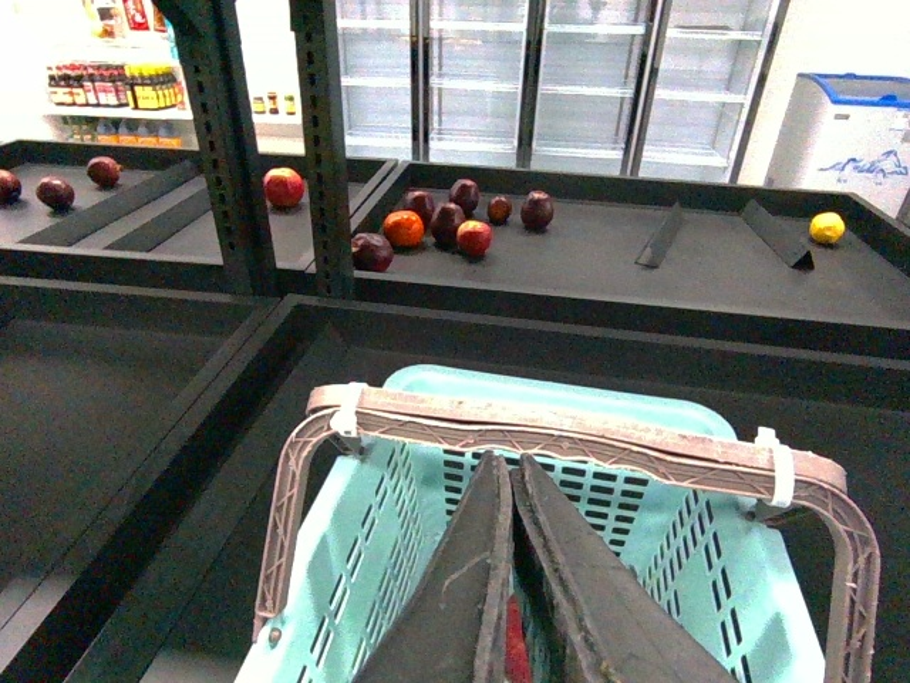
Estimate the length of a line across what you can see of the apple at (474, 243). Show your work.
Physical size ≈ 7.5 cm
Endpoints: (474, 221), (474, 256)
Apparent size = 256 - 221 = 35 px
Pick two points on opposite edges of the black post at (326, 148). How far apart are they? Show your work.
Physical size ≈ 5.2 cm
Endpoints: (306, 150), (344, 147)
Apparent size = sqrt((344 - 306)^2 + (150 - 147)^2) = 38 px
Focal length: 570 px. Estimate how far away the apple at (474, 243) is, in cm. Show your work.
Distance = focal length * physical size / apparent size = 570 * 7.5 / 35 = 122.1 cm
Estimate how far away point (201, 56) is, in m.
0.722
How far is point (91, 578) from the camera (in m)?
0.478
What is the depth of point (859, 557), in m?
0.257
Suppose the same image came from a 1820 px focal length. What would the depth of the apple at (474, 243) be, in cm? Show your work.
Distance = focal length * physical size / apparent size = 1820 * 7.5 / 35 = 390.0 cm
